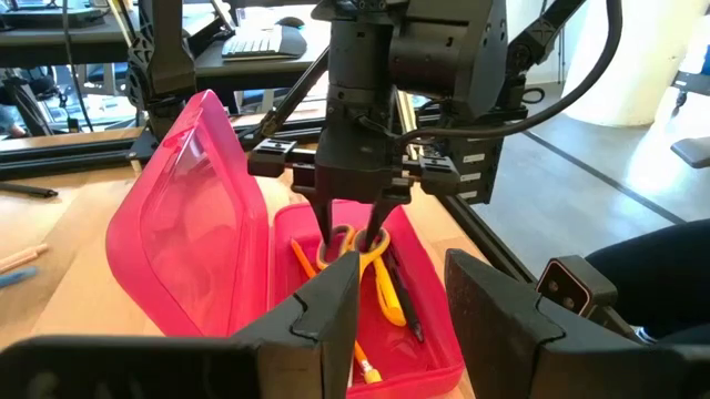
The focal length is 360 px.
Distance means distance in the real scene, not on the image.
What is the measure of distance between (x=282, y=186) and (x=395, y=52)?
1.010ft

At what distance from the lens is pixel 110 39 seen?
743 millimetres

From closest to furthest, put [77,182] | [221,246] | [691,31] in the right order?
[221,246]
[77,182]
[691,31]

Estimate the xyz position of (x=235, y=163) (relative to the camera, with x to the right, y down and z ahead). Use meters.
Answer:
(-0.113, -0.037, 0.330)

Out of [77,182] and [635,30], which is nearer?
[77,182]

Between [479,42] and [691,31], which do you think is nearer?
[479,42]

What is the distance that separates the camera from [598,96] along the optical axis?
9.713ft

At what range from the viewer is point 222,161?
313 mm

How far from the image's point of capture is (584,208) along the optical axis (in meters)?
1.943

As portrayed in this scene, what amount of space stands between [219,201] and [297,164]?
7.1 centimetres

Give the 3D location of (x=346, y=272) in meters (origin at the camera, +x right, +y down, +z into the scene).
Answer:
(-0.003, 0.017, 0.087)

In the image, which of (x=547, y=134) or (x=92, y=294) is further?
(x=547, y=134)

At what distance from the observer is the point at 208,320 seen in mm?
201

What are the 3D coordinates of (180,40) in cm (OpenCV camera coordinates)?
(-23.9, -21.9, 47.8)

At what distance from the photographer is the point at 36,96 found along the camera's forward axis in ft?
5.806

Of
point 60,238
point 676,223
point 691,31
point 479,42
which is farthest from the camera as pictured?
point 691,31

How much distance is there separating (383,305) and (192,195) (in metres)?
0.180

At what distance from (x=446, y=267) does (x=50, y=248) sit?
0.474m

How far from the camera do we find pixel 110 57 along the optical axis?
759 mm

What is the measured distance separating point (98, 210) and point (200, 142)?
296 mm

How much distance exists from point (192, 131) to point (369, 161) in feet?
0.418

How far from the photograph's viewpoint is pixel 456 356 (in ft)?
0.878

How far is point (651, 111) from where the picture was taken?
2.913 meters
